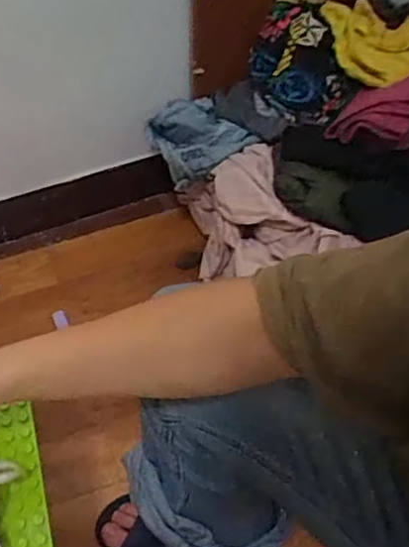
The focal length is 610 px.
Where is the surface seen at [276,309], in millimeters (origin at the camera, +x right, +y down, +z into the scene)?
(45, 23, 392)

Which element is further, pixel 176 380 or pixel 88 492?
pixel 88 492

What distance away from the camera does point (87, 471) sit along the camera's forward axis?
0.814 metres

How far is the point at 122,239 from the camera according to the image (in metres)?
1.033

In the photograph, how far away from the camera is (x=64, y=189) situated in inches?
39.98

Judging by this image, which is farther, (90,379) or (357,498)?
(357,498)

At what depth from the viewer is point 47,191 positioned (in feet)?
3.290

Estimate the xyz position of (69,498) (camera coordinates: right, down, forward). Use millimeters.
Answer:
(-179, 301, 796)

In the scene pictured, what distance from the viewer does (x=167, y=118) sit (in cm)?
91.8

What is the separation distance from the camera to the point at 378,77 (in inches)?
33.16

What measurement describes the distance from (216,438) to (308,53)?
60.7 cm

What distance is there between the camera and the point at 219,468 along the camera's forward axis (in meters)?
0.522

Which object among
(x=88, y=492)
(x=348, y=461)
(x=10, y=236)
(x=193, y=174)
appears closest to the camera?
(x=348, y=461)

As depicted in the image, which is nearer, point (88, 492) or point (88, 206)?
point (88, 492)

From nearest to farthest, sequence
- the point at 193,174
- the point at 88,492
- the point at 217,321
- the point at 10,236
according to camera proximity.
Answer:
the point at 217,321
the point at 88,492
the point at 193,174
the point at 10,236

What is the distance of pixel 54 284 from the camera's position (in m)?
0.999

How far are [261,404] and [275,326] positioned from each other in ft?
0.335

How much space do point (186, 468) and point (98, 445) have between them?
0.315m

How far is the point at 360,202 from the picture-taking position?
30.83 inches

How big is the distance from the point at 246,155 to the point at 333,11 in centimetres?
23.1

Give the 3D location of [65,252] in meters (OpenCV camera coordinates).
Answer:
(-0.235, -0.036, 1.019)

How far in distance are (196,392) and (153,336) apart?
55 millimetres

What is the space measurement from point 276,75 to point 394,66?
6.15 inches
